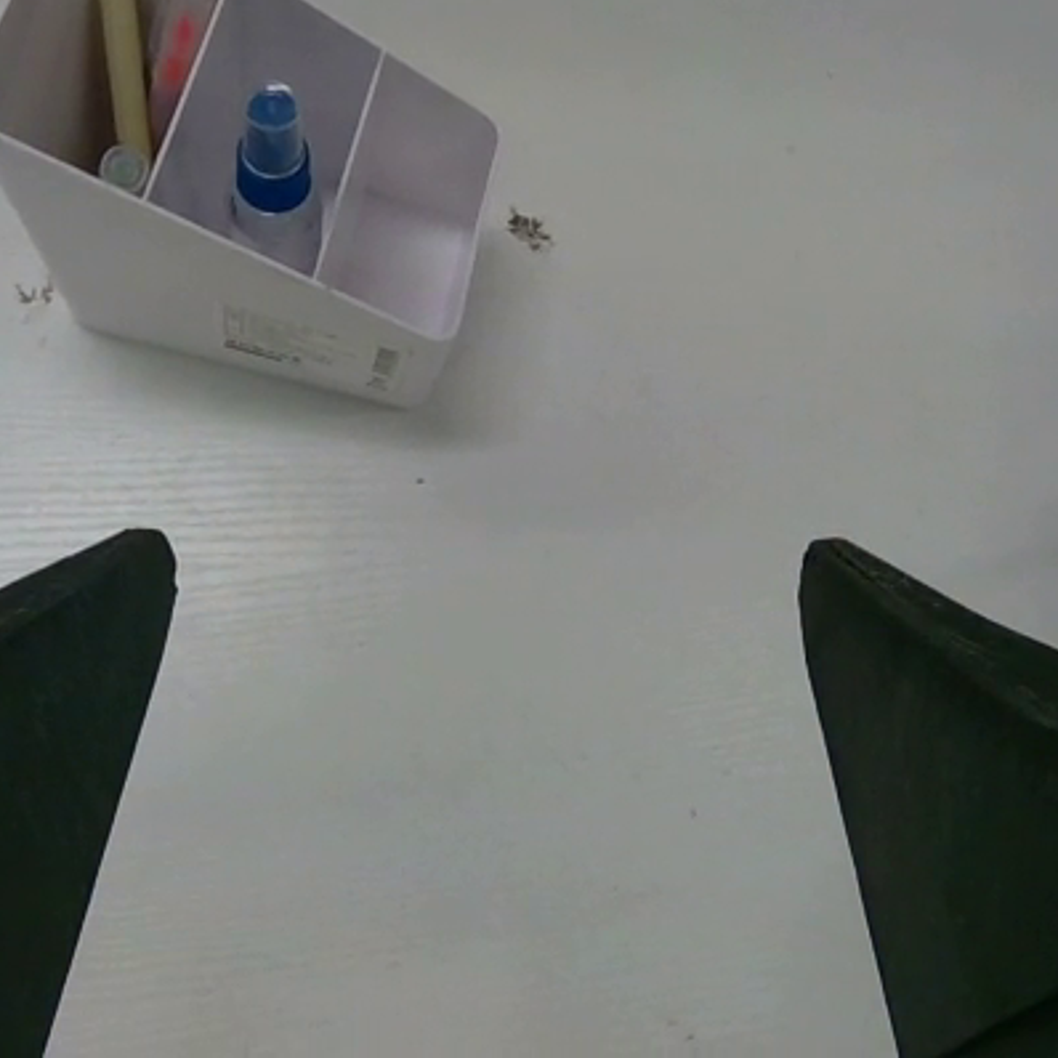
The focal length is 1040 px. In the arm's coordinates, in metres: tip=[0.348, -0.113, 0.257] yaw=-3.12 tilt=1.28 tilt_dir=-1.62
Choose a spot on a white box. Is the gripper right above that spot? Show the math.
White box: at (152, 272)
Spot straight below the gripper: (355, 734)
Error right in the picture ≈ -0.079 m
Error up in the picture ≈ 0.135 m
Picture right, in the arm's axes = (cos(yaw), sin(yaw)) = (cos(-3.12), sin(-3.12)) = (-1.000, -0.022)
Picture up, in the arm's axes = (-sin(yaw), cos(yaw)) = (0.022, -1.000)
Move = error right * picture right + error up * picture up = -0.079 * (-1.000, -0.022) + 0.135 * (0.022, -1.000) = (0.082, -0.133) m
Goal = tip + move = (0.348, -0.113) + (0.082, -0.133) = (0.430, -0.246) m
Length of the move = sqrt(0.082^2 + (-0.133)^2) = 0.156 m
Lined up (within 0.02 m)? 0.156 >= 0.02, so no
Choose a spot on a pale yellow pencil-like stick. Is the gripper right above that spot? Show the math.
Pale yellow pencil-like stick: at (118, 6)
Spot straight below the gripper: (355, 734)
Error right in the picture ≈ -0.098 m
Error up in the picture ≈ 0.212 m
Picture right, in the arm's axes = (cos(yaw), sin(yaw)) = (cos(-3.12), sin(-3.12)) = (-1.000, -0.022)
Picture up, in the arm's axes = (-sin(yaw), cos(yaw)) = (0.022, -1.000)
Move = error right * picture right + error up * picture up = -0.098 * (-1.000, -0.022) + 0.212 * (0.022, -1.000) = (0.103, -0.210) m
Goal = tip + move = (0.348, -0.113) + (0.103, -0.210) = (0.451, -0.323) m
Length of the move = sqrt(0.103^2 + (-0.210)^2) = 0.234 m
Lined up (within 0.02 m)? 0.234 >= 0.02, so no
